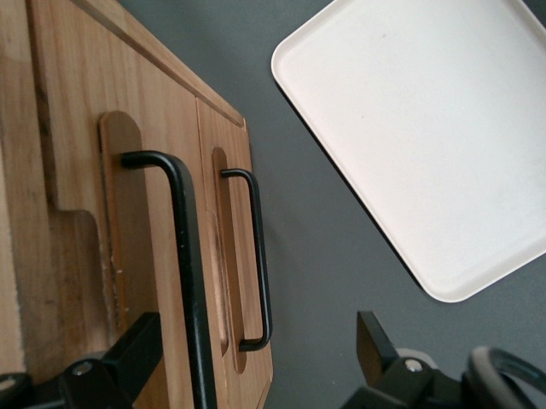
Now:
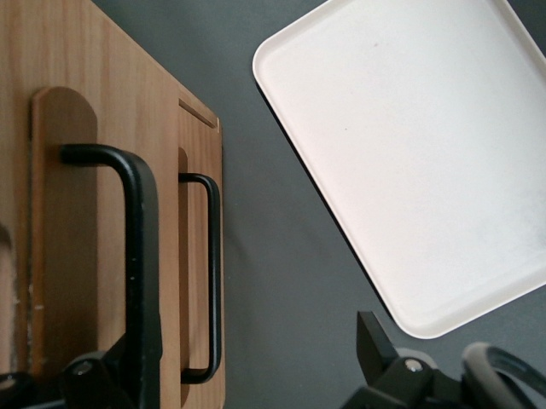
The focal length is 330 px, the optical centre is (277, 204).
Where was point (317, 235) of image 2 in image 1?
[344, 216]
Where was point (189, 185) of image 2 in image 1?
[230, 179]
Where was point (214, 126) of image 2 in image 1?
[242, 126]
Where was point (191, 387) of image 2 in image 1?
[248, 356]
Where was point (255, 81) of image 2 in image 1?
[274, 80]
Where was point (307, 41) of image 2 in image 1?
[319, 38]
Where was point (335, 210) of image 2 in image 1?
[359, 192]
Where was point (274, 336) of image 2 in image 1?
[312, 311]
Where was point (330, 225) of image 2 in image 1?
[355, 206]
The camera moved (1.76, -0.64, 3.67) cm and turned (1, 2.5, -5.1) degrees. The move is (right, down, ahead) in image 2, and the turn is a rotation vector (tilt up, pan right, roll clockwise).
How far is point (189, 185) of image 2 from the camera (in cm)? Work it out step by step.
In image 1: (230, 179)
Lens distortion: small
With the camera's turn undone = (230, 179) rotated by (-1, -2.5, 5.1) degrees = (217, 180)
Parallax in x = 217 - 189 = 28 px
Pixels from centre = 217 - 277 = -60 px
Depth = (focal length × move right - pixels from centre × move ahead) / parallax = (330 × 1.76 - (-60) × 3.67) / 28 = (580.8 - (-220.2)) / 28 = 801 / 28 = 28.6 cm
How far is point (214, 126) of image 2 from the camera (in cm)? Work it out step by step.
In image 1: (242, 126)
Lens distortion: small
With the camera's turn undone = (242, 126) rotated by (-1, -2.5, 5.1) degrees = (234, 128)
Parallax in x = 234 - 214 = 20 px
Pixels from centre = 234 - 277 = -43 px
Depth = (focal length × move right - pixels from centre × move ahead) / parallax = (330 × 1.76 - (-43) × 3.67) / 20 = (580.8 - (-157.81)) / 20 = 738.61 / 20 = 36.9 cm
